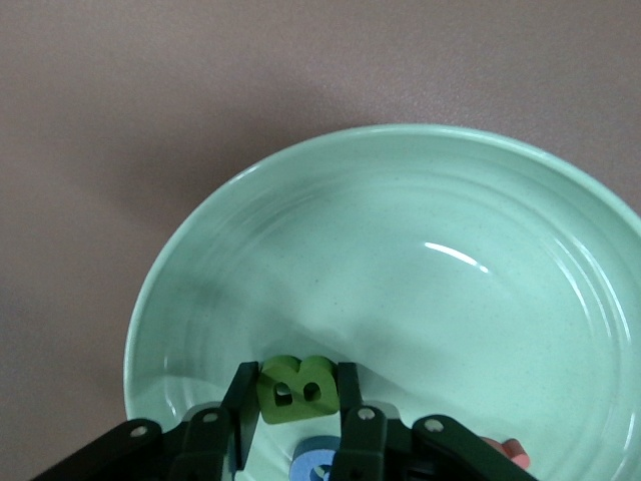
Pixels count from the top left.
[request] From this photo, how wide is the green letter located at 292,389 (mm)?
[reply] 30 mm.
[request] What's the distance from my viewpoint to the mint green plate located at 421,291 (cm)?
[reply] 14.8 cm.
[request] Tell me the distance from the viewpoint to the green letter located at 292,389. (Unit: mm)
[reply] 147 mm.
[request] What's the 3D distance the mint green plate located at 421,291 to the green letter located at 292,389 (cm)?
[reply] 6.1 cm.
